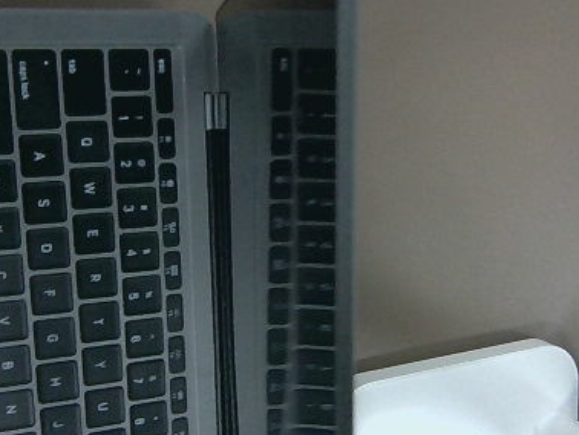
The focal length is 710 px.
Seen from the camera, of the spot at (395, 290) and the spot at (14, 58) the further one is the spot at (395, 290).
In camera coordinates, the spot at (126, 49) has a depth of 12.3 inches.
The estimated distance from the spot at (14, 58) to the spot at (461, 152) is 9.2 inches.
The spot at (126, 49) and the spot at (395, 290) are 7.4 inches apart.
